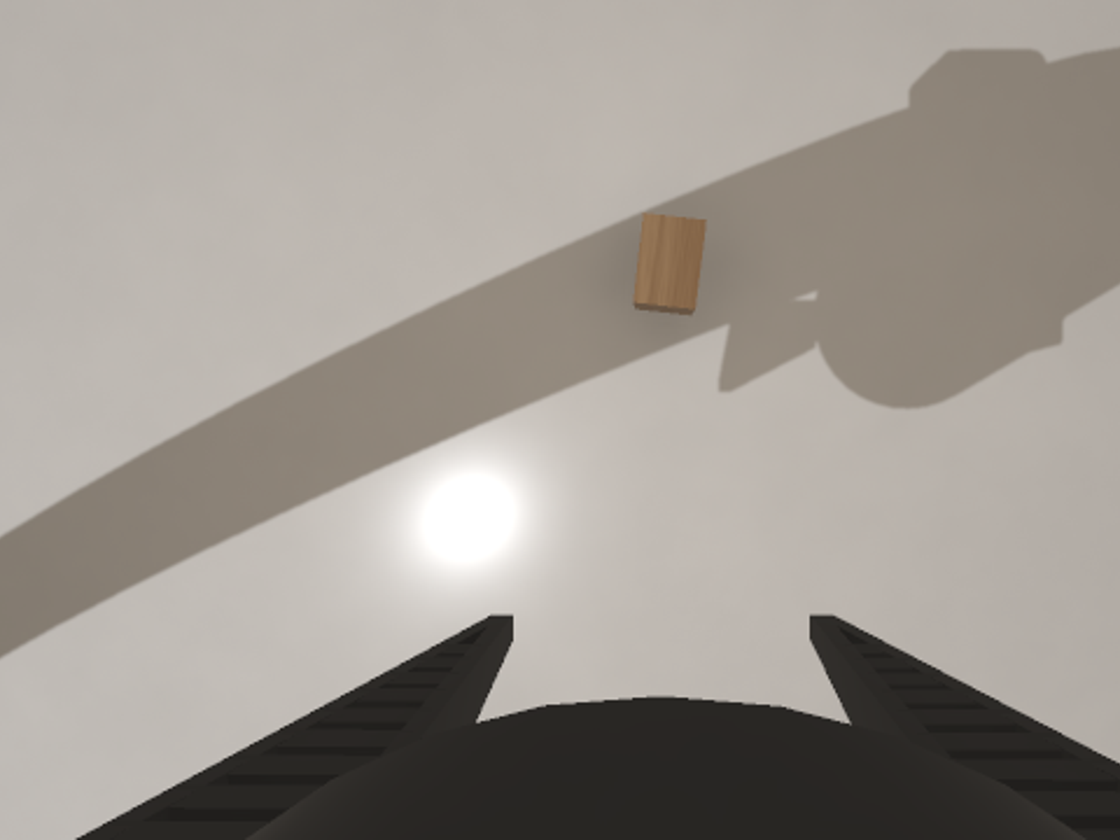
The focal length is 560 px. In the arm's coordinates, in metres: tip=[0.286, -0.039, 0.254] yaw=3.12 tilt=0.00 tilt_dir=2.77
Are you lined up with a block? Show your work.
Block: at (668, 264)
Where the gripper would land: (657, 483)
Error right in the picture: about 0.006 m
Error up in the picture: about 0.100 m
Picture right, in the arm's axes = (cos(yaw), sin(yaw)) = (cos(3.12), sin(3.12)) = (-1.000, 0.022)
Picture up, in the arm's axes = (-sin(yaw), cos(yaw)) = (-0.022, -1.000)
Move = error right * picture right + error up * picture up = 0.006 * (-1.000, 0.022) + 0.100 * (-0.022, -1.000) = (-0.008, -0.100) m
New position = tip + move = (0.286, -0.039) + (-0.008, -0.100) = (0.278, -0.139) m
Distance to move = sqrt((-0.008)^2 + (-0.100)^2) = 0.100 m
Lined up (within 0.02 m)? 0.100 >= 0.02, so no
